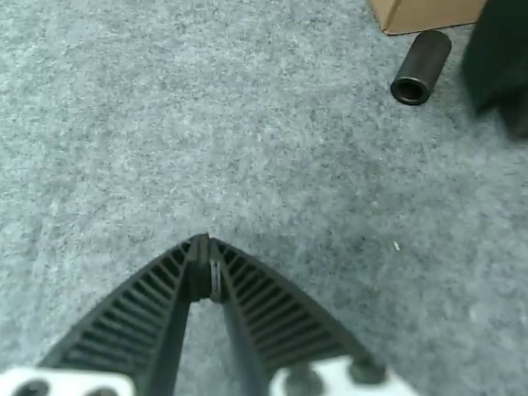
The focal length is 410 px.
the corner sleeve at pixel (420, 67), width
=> 1.7 centimetres
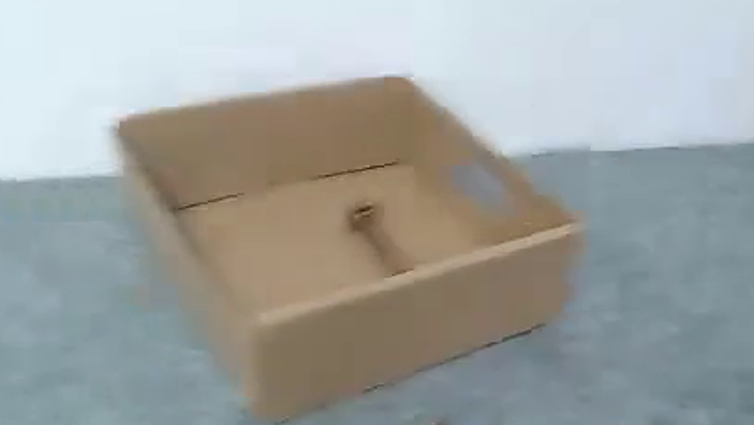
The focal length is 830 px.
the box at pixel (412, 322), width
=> 19.9 centimetres
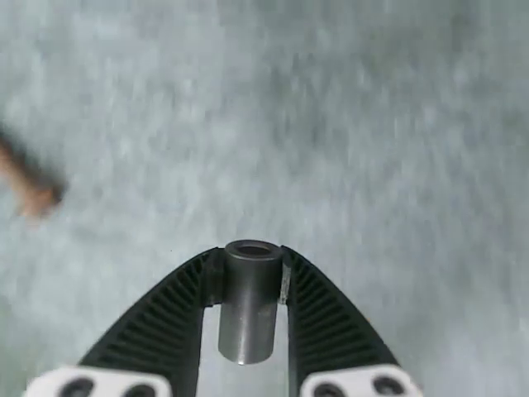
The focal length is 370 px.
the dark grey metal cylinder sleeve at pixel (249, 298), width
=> 1.8 centimetres
